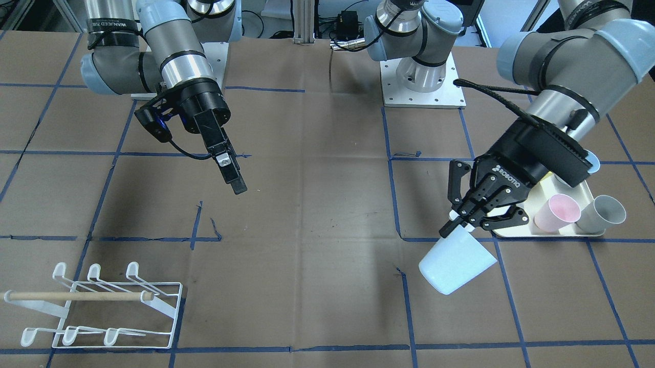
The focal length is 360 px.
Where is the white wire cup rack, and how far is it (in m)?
(79, 337), 0.716 m
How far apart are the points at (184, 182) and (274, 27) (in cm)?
169.4
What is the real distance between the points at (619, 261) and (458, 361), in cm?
48.9
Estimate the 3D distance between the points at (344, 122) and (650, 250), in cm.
84.0
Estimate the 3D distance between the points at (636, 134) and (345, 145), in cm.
88.6
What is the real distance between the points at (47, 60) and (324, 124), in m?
0.888
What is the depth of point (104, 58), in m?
0.632
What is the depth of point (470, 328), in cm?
77.0
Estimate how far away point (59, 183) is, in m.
0.900
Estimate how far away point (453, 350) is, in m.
0.745
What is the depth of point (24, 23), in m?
2.333
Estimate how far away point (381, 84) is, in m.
1.108
